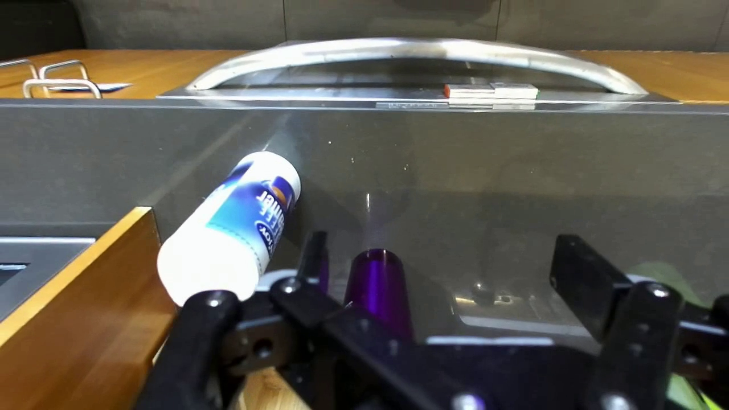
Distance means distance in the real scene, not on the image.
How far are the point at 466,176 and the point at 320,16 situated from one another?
893 mm

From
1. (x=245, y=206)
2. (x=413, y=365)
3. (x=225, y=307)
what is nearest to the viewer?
(x=413, y=365)

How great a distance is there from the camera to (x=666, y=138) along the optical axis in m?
0.434

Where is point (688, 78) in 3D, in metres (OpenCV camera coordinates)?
(0.560, -0.220, 0.724)

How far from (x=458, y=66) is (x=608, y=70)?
0.170 m

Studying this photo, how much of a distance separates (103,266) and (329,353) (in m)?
0.412

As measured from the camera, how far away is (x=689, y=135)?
432mm

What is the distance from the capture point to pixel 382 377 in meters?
0.078

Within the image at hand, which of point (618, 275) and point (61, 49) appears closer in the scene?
point (618, 275)

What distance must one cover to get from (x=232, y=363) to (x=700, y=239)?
567mm

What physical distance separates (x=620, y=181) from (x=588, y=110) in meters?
0.093

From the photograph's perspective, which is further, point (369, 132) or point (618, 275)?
point (369, 132)

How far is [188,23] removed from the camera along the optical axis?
119.6cm

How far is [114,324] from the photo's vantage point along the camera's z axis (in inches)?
17.24

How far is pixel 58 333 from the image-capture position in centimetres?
36.0

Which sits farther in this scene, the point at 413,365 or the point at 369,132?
the point at 369,132

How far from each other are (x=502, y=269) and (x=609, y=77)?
256 millimetres

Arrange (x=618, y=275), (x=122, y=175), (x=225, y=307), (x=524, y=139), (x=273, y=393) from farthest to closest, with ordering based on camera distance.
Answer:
(x=273, y=393)
(x=122, y=175)
(x=524, y=139)
(x=618, y=275)
(x=225, y=307)

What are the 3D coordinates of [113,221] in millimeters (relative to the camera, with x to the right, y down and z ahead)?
(-312, 20, 518)

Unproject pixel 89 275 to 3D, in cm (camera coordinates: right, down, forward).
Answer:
(-26.1, 6.6, 39.7)

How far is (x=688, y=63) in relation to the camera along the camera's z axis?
88.0cm

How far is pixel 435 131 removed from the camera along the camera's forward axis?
0.444 metres

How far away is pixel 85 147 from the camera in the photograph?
0.473 m
